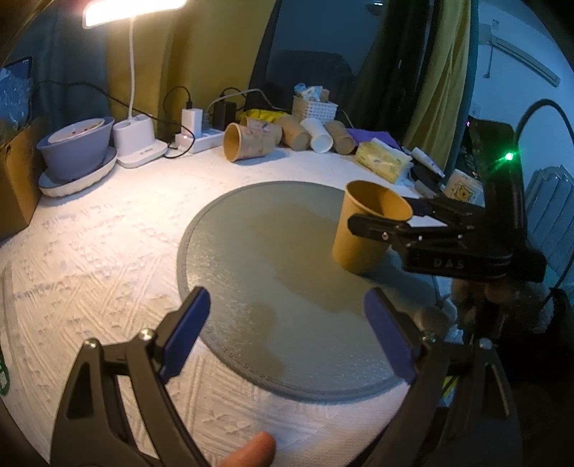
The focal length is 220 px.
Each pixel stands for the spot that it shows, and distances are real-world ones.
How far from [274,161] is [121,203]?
0.289 metres

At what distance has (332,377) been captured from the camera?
13.7cm

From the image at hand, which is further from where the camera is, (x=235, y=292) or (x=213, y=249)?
(x=213, y=249)

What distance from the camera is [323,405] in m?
0.121

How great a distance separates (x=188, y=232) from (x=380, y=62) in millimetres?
1260

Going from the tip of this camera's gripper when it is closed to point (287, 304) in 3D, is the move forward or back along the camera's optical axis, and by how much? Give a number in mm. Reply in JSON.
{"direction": "forward", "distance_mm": 52}

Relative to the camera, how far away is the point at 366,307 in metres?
0.112

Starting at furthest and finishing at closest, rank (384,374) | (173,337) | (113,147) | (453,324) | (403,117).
1. (403,117)
2. (113,147)
3. (453,324)
4. (384,374)
5. (173,337)

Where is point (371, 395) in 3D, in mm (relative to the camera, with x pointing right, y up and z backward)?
(67, -127, -128)

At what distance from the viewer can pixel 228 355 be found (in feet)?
0.453

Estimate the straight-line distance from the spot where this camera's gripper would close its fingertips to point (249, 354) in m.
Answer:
0.061

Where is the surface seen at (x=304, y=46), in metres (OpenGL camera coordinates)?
(0.060, 0.606, -0.523)

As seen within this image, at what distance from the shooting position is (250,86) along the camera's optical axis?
487mm

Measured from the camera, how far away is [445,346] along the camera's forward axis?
61 millimetres

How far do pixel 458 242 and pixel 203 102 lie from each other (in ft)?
1.689

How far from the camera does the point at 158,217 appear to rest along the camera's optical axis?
0.772ft

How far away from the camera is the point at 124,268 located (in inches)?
6.65

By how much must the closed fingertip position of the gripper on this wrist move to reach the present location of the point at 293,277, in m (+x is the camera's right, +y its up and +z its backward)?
(0.008, -0.007, -0.076)

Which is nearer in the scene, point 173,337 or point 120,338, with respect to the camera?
point 173,337

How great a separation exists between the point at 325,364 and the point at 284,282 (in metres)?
0.084

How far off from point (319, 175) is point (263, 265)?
0.252 m

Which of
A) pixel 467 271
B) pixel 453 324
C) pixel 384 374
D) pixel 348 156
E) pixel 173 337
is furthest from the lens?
pixel 348 156

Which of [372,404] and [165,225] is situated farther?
[165,225]

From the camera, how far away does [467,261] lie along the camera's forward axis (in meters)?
0.101

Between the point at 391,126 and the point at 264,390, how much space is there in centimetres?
125.3

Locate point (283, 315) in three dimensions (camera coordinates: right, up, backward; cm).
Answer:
(-0.1, -6.8, -17.4)

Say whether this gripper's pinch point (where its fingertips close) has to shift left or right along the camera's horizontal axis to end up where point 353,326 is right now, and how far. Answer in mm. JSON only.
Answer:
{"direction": "right", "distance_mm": 60}
